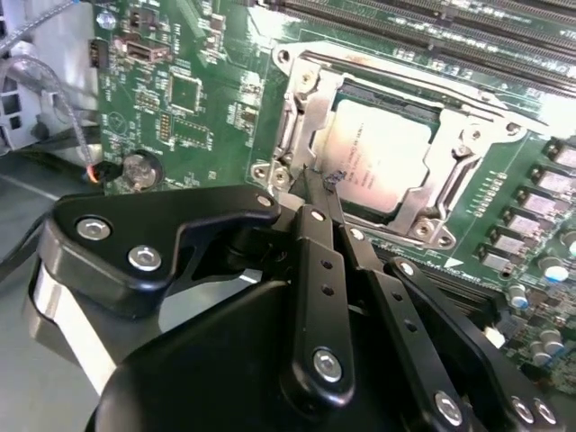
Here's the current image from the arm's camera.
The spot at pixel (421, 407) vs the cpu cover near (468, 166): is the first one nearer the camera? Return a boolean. True
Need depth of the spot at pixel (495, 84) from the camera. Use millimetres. 129 mm.
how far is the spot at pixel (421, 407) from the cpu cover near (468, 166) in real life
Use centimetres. 10.7 cm.
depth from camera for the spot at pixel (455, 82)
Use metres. 0.132 m.
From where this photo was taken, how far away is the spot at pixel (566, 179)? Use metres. 0.132 m.
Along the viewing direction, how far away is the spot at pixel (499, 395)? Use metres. 0.079 m.
